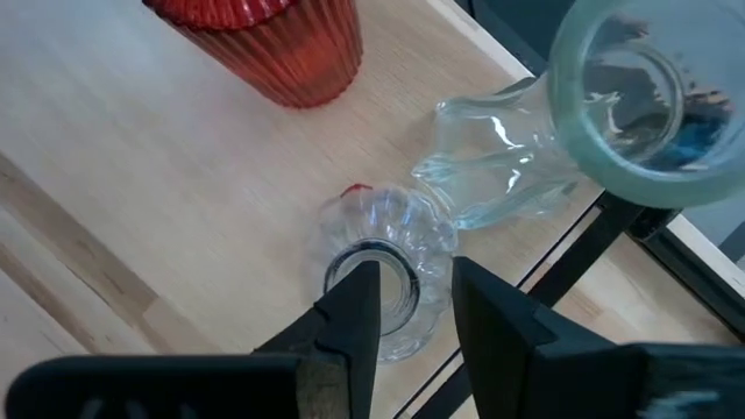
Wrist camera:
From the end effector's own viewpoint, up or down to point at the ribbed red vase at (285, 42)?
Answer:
Move up in the image.
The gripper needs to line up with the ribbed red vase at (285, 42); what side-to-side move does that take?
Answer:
Maybe 38 mm left.
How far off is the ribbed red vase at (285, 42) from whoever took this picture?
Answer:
Roughly 108 mm.
